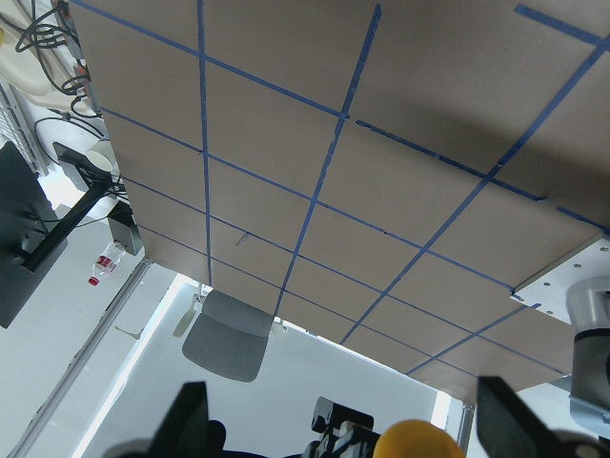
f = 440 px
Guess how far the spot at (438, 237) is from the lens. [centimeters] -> around 83 centimeters
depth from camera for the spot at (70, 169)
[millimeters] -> around 1285 millimeters
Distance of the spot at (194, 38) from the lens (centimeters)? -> around 67 centimeters
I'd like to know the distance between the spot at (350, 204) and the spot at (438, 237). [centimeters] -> around 18 centimeters
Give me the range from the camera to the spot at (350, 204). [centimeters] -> around 85 centimeters
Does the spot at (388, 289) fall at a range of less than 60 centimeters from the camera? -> nope
